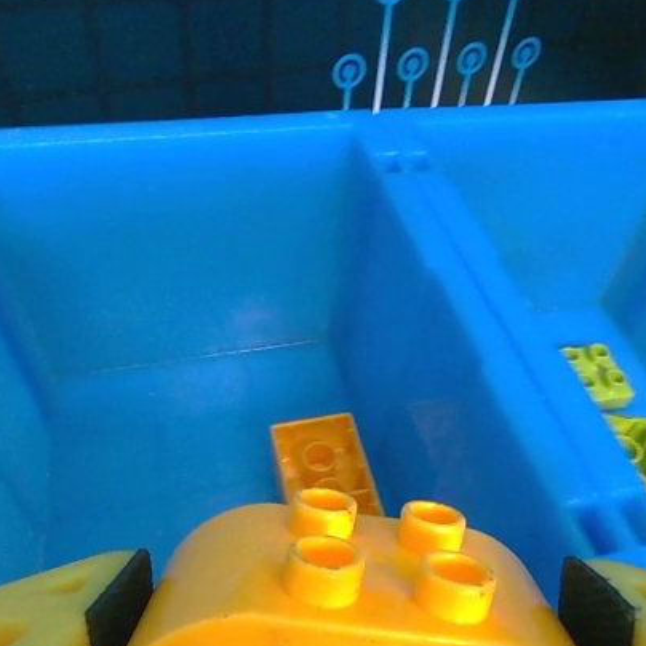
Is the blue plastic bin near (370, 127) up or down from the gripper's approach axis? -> Up.
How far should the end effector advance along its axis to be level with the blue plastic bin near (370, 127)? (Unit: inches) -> 6.8 inches.
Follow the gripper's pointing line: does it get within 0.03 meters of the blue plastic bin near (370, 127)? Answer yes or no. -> No.
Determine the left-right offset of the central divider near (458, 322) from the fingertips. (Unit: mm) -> 25 millimeters right.
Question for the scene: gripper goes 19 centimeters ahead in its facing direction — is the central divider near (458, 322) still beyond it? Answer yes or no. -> No.
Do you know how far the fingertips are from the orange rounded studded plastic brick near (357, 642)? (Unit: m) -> 0.028 meters.
